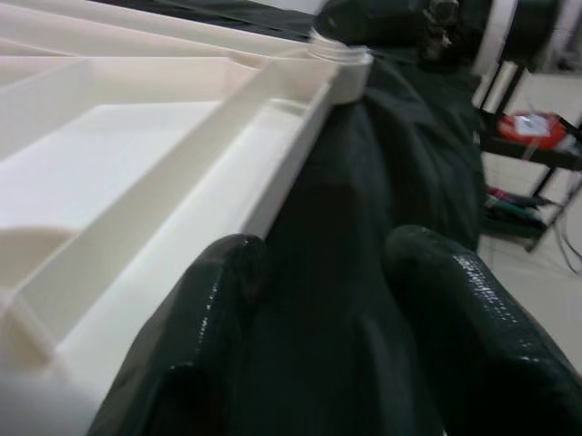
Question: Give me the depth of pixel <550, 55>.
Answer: 23.0 centimeters.

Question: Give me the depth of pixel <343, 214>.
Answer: 20.6 centimeters.

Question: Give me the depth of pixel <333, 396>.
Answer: 12.6 centimeters.

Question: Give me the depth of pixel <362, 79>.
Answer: 30.1 centimeters.

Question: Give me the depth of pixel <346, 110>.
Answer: 30.3 centimeters.

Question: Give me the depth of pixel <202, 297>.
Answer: 6.6 centimeters.

